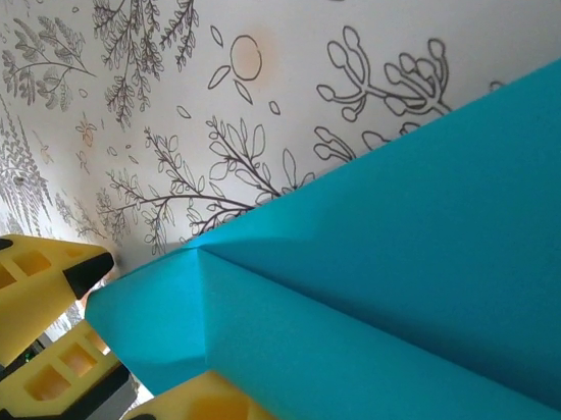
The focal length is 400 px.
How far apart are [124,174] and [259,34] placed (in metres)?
0.083

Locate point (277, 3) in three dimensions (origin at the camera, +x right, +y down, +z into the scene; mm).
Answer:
(0, -37, 71)

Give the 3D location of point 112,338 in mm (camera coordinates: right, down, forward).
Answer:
(-56, 43, 131)

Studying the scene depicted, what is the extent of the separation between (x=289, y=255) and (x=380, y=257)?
0.066 ft

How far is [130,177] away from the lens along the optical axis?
0.136m

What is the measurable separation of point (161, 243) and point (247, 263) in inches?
2.32

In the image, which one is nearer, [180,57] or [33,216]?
[180,57]

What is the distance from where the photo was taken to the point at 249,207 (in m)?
0.096

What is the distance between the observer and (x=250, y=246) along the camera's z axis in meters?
0.087

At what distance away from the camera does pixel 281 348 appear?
0.067 m

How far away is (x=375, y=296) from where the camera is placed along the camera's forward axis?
6.4cm

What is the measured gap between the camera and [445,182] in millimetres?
55

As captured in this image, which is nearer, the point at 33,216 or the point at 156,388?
the point at 156,388

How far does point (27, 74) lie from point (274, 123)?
0.499ft

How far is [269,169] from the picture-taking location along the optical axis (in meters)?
0.086

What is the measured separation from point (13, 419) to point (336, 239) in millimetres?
108

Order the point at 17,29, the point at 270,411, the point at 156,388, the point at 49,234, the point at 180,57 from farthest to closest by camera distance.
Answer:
the point at 49,234
the point at 17,29
the point at 156,388
the point at 180,57
the point at 270,411

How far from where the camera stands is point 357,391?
5.6cm

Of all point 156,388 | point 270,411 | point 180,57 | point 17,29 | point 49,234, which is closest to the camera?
point 270,411

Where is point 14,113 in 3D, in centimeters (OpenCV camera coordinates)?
(-14.1, -5.1, 20.8)

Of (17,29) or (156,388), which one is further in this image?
(17,29)

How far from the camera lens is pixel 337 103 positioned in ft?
0.227
